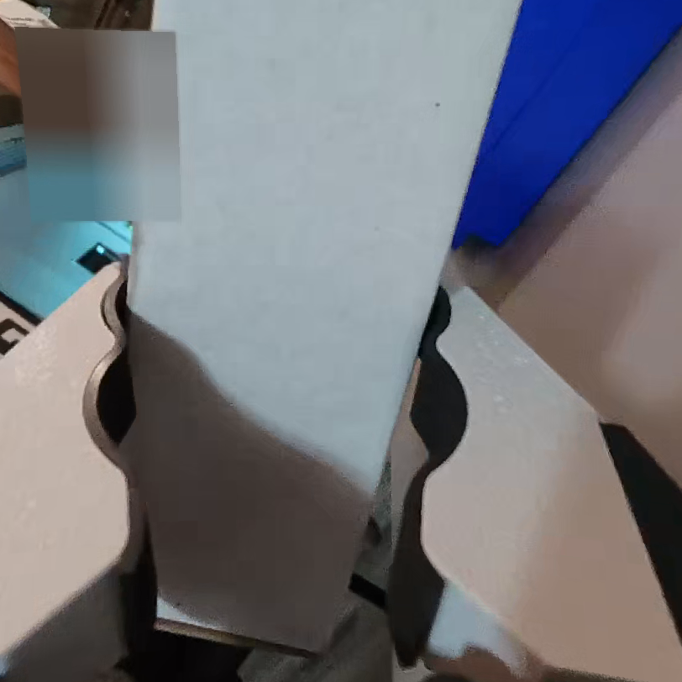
Along the viewing direction, how far away is the spot at (621, 495)? Tell me briefly.
=> About 3.3 in from the camera.
What depth would a depth sensor at the camera report for the spot at (577, 401)? Tell me briefly.
=> Estimated at 3.9 in.
If you measured straight from the spot at (678, 349) to the spot at (653, 532) with a ruler, what would you get? Tell me briefly.
=> Around 8.0 in.
Find the depth of the spot at (640, 516). Tell me briefly.
=> Somewhere near 3.2 in.
For this image, determine the depth of the spot at (10, 507). Answer in a sentence.
=> It's roughly 2.9 in from the lens.
Check whether the distance from the camera to the spot at (593, 347) exceeds 20 in.
=> no
From where the camera is, is the spot at (653, 532) the more distant one compared to the spot at (678, 349)?
=> no
